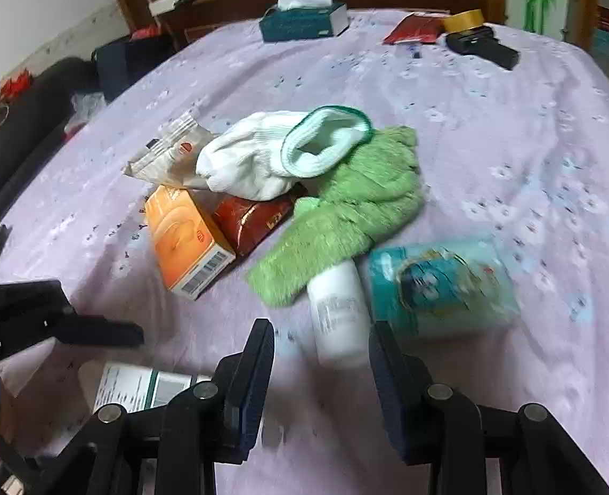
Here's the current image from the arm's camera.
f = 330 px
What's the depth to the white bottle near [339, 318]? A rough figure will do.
around 15 cm
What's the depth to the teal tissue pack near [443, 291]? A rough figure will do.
around 16 cm
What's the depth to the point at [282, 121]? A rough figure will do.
around 18 cm
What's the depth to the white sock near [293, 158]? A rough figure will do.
around 17 cm
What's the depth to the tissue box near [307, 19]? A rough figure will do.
around 46 cm
